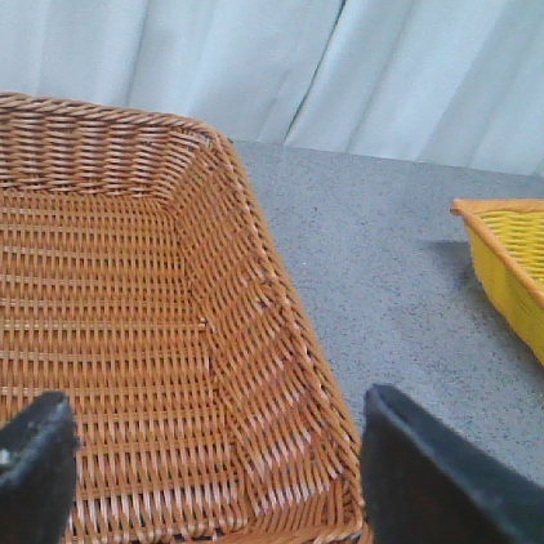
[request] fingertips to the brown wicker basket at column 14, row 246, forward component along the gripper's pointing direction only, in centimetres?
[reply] 29.1 cm forward.
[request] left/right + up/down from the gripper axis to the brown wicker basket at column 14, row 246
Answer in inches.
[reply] The gripper should go 4.9 in to the left and 1.9 in down.
